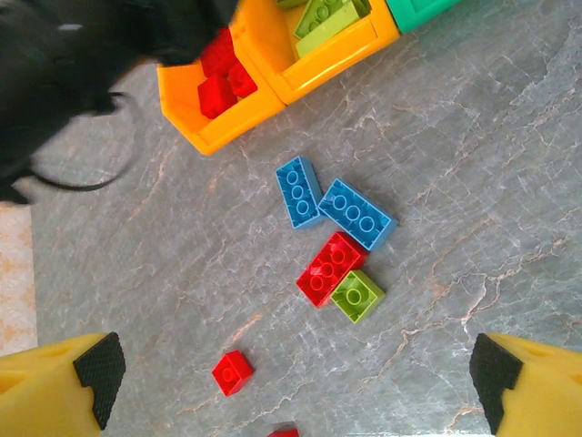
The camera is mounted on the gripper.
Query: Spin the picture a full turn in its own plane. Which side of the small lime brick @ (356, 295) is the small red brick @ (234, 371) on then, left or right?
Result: left
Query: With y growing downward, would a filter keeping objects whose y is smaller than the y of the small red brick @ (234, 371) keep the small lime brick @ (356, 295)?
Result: yes
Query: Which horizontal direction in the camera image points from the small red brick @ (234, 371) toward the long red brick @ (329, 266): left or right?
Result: right
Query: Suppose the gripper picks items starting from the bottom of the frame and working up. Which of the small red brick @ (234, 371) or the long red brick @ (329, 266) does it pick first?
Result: the small red brick
